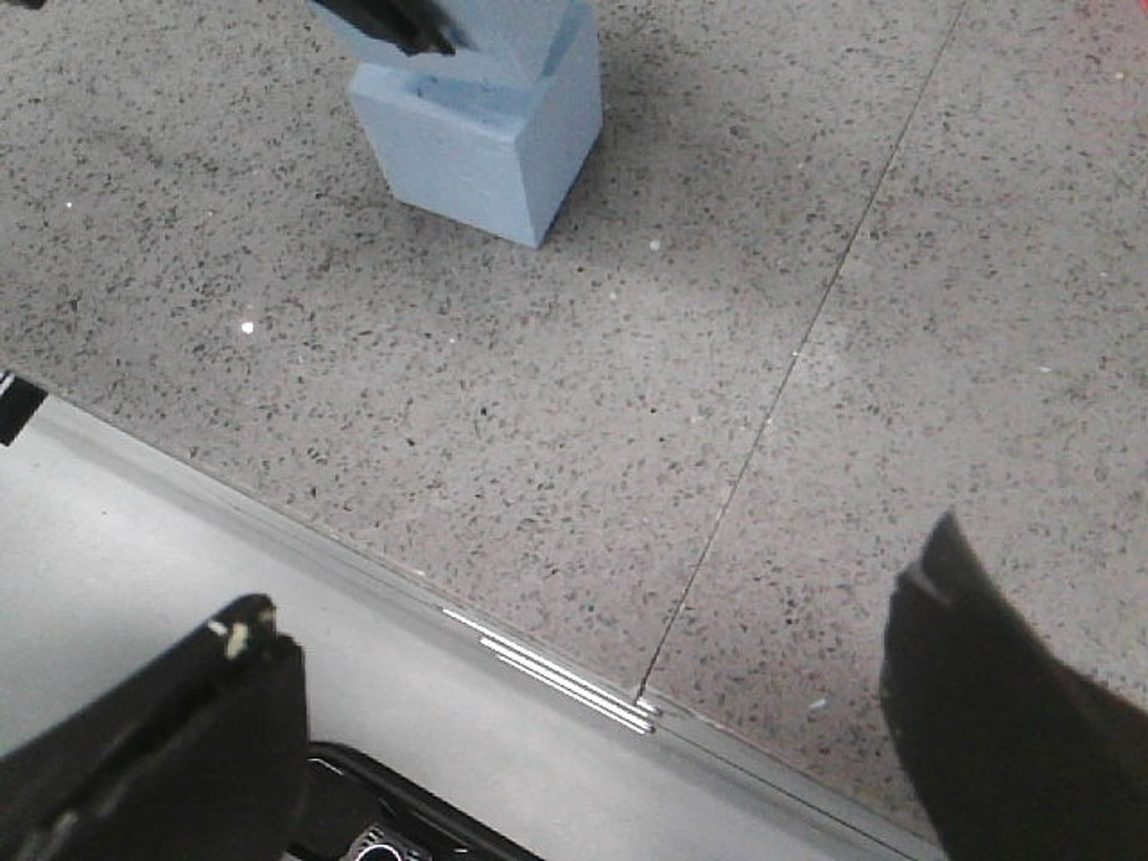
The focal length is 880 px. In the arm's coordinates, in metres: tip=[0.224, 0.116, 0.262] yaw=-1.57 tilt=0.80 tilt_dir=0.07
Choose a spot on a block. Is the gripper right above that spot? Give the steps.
Block: pixel (476, 153)
Where the gripper would land: (660, 809)
Error right in the picture ~ -0.039 m
Error up in the picture ~ 0.170 m
Picture right, in the arm's axes = (cos(yaw), sin(yaw)) = (cos(-1.57), sin(-1.57)) = (0.001, -1.000)
Picture up, in the arm's axes = (-sin(yaw), cos(yaw)) = (1.000, 0.001)
Move = error right * picture right + error up * picture up = -0.039 * (0.001, -1.000) + 0.170 * (1.000, 0.001) = (0.170, 0.039) m
Goal = tip + move = (0.224, 0.116) + (0.170, 0.039) = (0.394, 0.155) m
Distance to move = sqrt(0.170**2 + 0.039**2) = 0.174 m
Lined up (within 0.02 m)? 0.174 >= 0.02, so no
